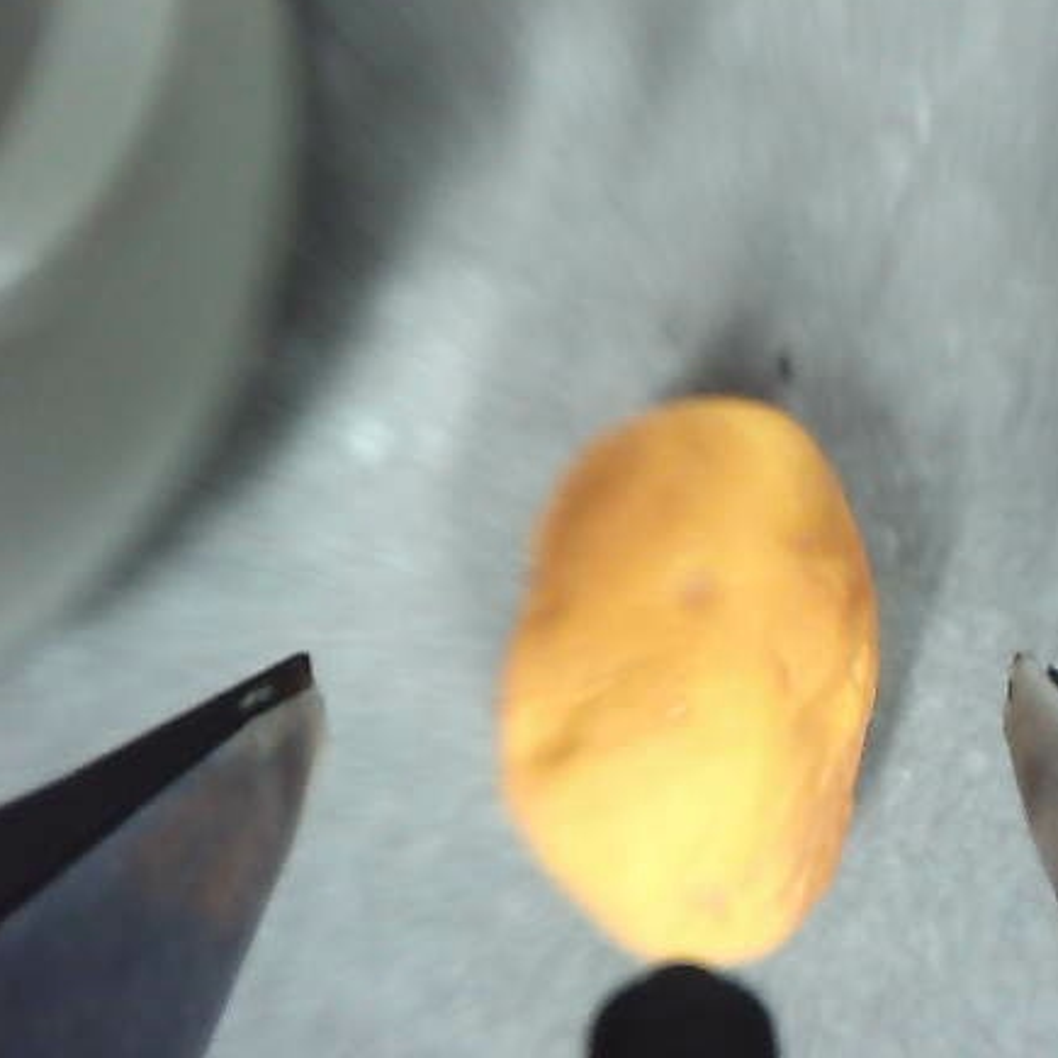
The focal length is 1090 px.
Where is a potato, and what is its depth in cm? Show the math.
Position in the image: (687, 682)
Opposite edges: (635, 952), (745, 401)
Apparent size = sqrt((745 - 635)^2 + (952 - 401)^2) = 562 px
True size ≈ 9.2 cm
Distance = focal length * true size / apparent size = 1090 * 9.2 / 562 = 17.8 cm
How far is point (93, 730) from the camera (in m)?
0.236
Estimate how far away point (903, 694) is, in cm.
21.6
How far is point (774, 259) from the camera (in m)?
0.224
